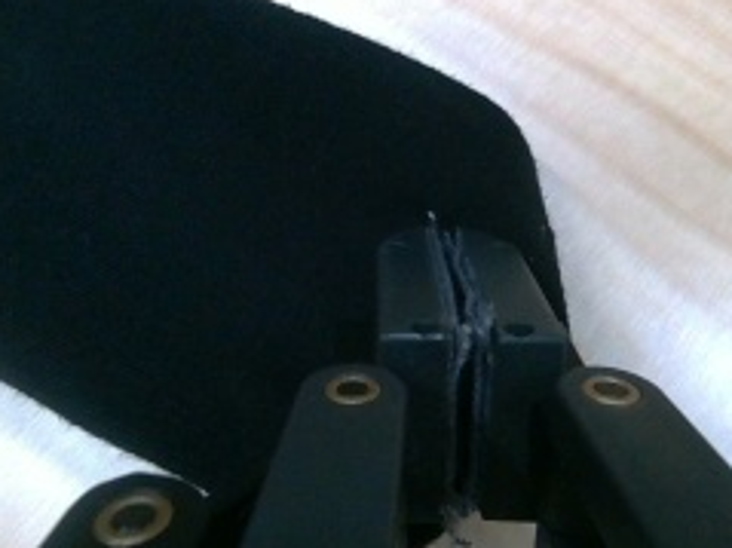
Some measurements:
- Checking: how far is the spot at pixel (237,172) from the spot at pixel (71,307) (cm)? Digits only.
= 3.3
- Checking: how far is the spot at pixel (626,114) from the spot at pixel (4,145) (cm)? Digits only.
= 11.3
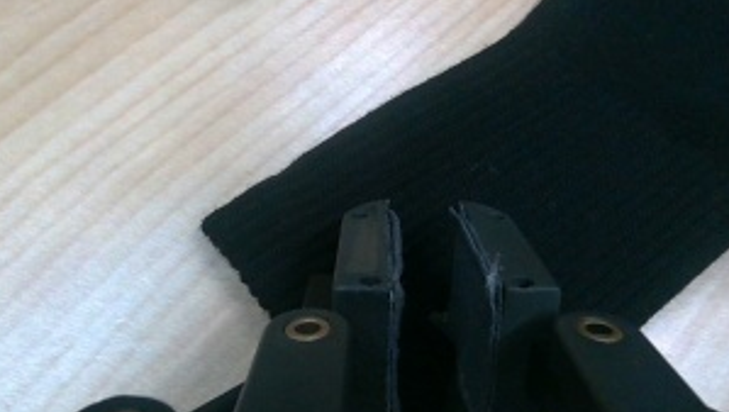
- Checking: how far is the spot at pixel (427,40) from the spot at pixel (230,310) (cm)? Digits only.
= 8.3
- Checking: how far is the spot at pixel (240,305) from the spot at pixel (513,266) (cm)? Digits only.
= 5.4
